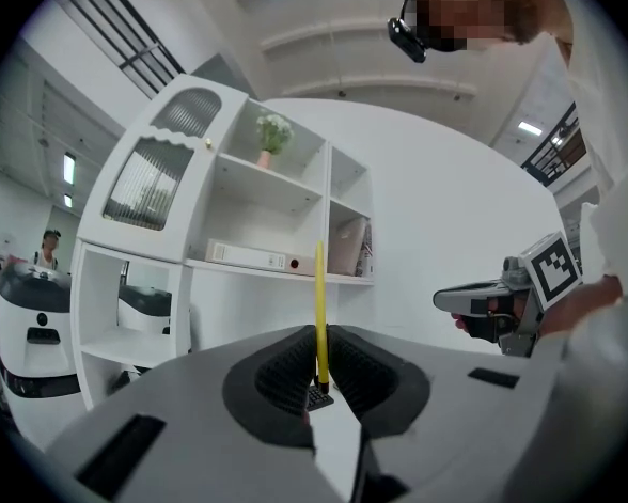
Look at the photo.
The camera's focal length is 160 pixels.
Operator: In terms of distance from the camera, does the slim yellow utility knife at x=320, y=302 exceed pixel x=418, y=233?
Robot: No.
Operator: What's the depth of pixel x=320, y=128 in this frame? Report lengths in inches.
Robot: 52.5 inches.
Operator: What distance separates pixel x=283, y=307 from the camera? Report lengths in inches.
Robot: 39.5 inches.
Operator: Is pixel x=338, y=107 set back farther from the camera than pixel x=363, y=199?
Robot: Yes.
Operator: Between pixel x=392, y=325 and pixel x=226, y=124, which is at greater depth?
Robot: Pixel x=392, y=325.
